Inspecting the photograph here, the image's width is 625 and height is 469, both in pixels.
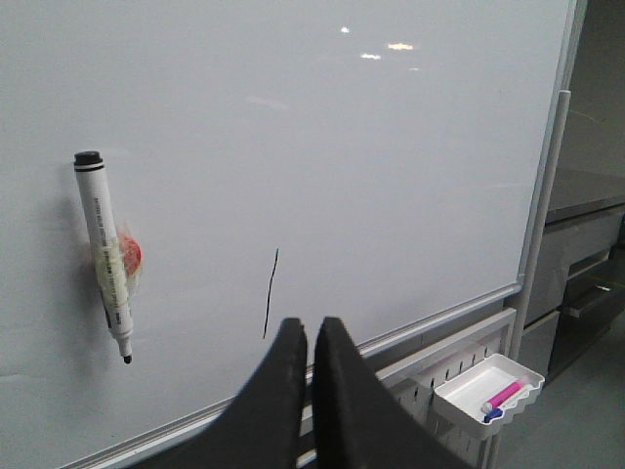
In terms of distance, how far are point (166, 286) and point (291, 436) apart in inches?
11.35

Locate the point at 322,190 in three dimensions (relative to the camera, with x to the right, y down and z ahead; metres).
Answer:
(0.009, -0.022, 0.426)

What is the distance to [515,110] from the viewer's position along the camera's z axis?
2.123ft

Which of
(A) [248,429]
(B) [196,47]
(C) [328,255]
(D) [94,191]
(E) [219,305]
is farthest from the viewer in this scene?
(C) [328,255]

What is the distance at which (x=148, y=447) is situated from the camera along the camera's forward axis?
353mm

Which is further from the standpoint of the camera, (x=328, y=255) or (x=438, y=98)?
(x=438, y=98)

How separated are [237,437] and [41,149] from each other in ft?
0.827

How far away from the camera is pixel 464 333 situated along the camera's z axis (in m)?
0.700

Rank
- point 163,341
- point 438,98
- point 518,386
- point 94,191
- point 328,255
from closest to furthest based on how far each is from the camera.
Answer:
point 94,191, point 163,341, point 328,255, point 438,98, point 518,386

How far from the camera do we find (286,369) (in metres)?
0.086

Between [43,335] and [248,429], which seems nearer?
[248,429]

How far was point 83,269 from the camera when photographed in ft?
0.971

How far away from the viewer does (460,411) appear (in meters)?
0.649

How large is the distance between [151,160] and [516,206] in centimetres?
57.8

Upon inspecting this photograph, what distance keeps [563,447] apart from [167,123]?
1.826 metres

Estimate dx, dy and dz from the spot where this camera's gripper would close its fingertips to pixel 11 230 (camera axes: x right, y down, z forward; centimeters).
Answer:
(-16.4, -2.5, 14.8)

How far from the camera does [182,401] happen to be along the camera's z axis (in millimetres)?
369

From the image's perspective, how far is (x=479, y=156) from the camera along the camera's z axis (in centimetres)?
61.0

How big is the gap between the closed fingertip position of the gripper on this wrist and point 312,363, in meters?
0.350

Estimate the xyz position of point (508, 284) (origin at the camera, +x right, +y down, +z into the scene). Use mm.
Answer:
(311, 111, 772)

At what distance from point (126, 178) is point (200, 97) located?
7.3 cm

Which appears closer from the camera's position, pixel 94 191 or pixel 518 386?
pixel 94 191

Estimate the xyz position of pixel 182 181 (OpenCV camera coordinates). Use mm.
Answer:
(-89, -23, 329)

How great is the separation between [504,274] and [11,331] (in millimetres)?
667

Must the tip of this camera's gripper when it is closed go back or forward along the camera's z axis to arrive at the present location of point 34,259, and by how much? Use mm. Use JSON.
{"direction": "forward", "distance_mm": 159}

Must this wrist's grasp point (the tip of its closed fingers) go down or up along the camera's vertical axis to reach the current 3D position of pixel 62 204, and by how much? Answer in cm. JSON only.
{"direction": "up", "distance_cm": 3.9}

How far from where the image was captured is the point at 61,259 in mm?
286
